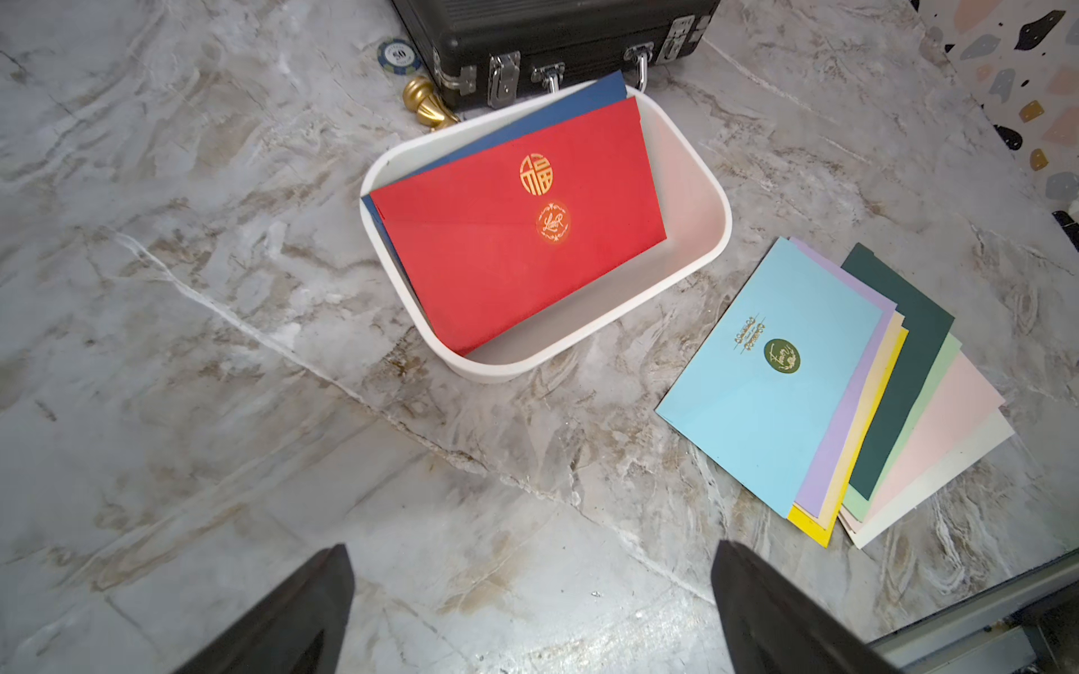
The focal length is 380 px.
direction to move the navy envelope near <583, 99> to reach the light blue envelope near <776, 385>, left or right: right
The way the light blue envelope near <776, 385> must go, vertically in the frame, to land at the navy envelope near <583, 99> is up.
In image terms, the vertical direction the storage box near <694, 192> must move to reach the light blue envelope near <776, 385> is down.
